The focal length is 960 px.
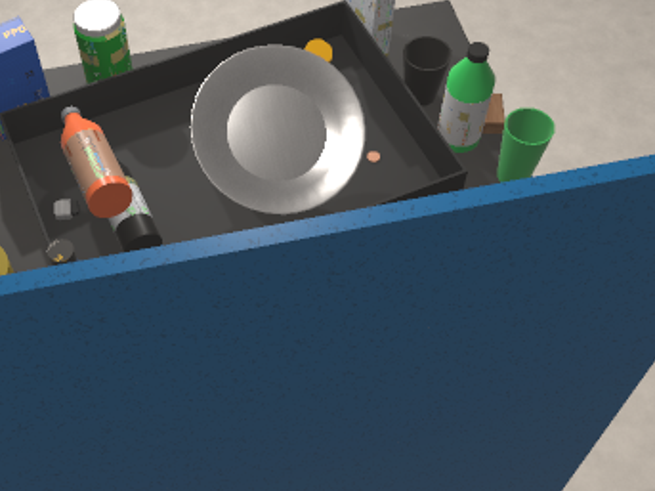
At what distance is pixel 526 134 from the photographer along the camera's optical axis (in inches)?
58.21

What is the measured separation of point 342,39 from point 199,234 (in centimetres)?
46.7

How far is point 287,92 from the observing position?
4.764 feet

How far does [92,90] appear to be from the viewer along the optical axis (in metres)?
1.502

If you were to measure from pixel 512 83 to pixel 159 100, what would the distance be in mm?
1509

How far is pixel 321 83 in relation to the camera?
1.455 meters

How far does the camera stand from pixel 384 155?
1.525 metres

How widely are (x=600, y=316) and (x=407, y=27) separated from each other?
75.4cm

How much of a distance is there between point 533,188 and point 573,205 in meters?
0.051

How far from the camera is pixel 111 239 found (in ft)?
4.639

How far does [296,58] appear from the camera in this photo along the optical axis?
1.450 metres

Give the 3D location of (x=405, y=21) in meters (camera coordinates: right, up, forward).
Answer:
(0.134, 0.388, 1.701)

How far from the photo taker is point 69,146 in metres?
1.373

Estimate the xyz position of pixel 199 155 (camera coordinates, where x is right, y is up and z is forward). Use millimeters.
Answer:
(-186, 131, 1387)

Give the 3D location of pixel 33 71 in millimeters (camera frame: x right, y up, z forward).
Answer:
(-455, 270, 1452)

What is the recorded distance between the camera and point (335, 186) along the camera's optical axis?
141.8cm
